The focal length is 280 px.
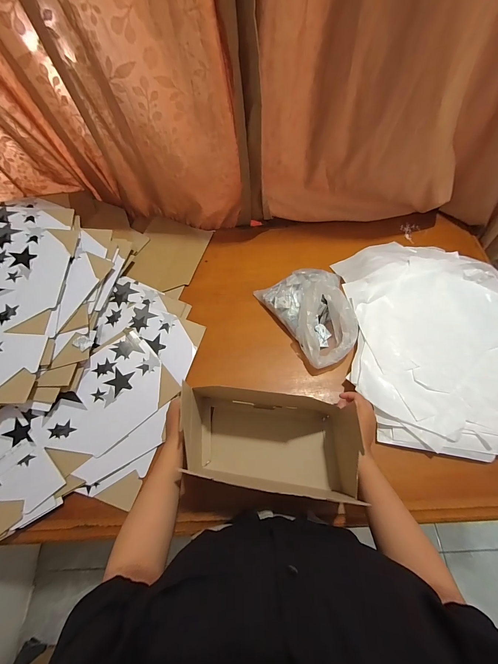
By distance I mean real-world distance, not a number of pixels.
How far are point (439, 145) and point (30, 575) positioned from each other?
1.952 metres

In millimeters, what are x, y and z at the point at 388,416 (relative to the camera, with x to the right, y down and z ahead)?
(279, 168, 564)

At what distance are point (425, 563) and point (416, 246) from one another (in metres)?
0.729

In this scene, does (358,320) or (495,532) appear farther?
(495,532)

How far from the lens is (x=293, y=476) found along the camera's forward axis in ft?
1.874

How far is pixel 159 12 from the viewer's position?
0.437 m

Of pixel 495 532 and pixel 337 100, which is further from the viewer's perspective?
pixel 495 532

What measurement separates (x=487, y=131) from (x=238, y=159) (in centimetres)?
56.5

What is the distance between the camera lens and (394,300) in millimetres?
682

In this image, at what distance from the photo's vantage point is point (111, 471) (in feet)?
1.911

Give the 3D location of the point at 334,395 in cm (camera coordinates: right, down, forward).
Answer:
(19.2, 14.3, 63.3)

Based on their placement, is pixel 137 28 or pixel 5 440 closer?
pixel 137 28

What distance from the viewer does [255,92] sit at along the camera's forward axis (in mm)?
513

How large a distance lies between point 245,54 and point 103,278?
525mm

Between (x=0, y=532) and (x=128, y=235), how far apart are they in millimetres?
716

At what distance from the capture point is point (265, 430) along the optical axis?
2.006 ft

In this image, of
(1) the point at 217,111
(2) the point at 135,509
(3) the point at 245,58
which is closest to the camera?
(2) the point at 135,509

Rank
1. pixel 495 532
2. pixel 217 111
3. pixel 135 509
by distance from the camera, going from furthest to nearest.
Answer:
pixel 495 532, pixel 217 111, pixel 135 509

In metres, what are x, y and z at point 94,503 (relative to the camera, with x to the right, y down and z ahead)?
(-0.311, 0.344, 0.565)

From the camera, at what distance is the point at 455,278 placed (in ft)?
2.217

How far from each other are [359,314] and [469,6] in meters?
0.506

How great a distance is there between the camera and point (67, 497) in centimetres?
56.5

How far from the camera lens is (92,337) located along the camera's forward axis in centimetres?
65.3
